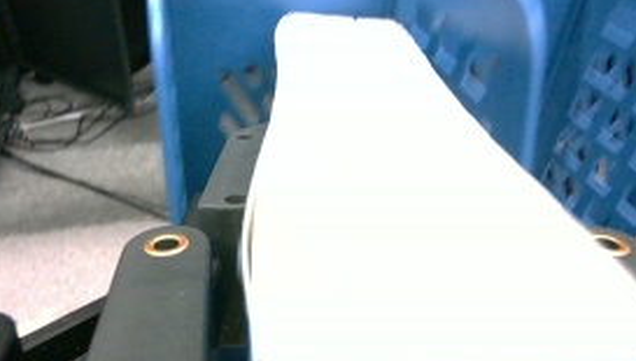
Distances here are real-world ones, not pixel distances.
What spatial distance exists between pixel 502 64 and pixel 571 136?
0.113 metres

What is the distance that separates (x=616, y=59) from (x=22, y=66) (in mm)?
2005

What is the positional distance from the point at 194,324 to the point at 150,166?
157.8cm

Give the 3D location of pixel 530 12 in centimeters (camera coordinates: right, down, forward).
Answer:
(4.7, -3.8, 11.2)

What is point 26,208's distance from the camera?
4.517 feet

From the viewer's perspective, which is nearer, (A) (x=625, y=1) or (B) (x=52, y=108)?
(A) (x=625, y=1)

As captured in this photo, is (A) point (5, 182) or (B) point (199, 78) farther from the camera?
(A) point (5, 182)

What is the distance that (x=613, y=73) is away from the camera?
0.192 m

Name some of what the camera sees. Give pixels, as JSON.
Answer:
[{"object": "blue-covered book", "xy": [434, 248]}]

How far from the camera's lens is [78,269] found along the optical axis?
4.029 ft

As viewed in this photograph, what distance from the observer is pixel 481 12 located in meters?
0.130

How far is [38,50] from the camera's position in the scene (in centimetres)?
169.5

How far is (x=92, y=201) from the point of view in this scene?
1418mm

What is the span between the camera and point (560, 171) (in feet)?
0.742

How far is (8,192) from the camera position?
142.0cm

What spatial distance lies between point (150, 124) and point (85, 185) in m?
0.355

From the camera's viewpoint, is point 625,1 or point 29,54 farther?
point 29,54

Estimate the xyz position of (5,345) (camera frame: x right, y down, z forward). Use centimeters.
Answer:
(-3.9, 2.1, 6.4)
